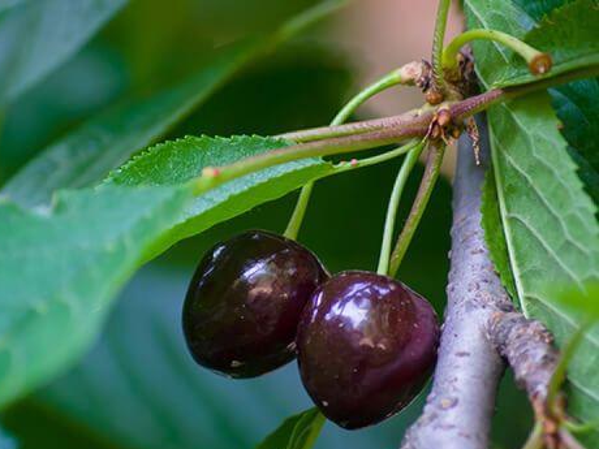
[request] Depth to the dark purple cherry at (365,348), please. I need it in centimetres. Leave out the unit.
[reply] 25.1
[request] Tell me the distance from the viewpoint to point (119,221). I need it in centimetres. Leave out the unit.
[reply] 21.2
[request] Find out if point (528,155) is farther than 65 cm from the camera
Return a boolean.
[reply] False
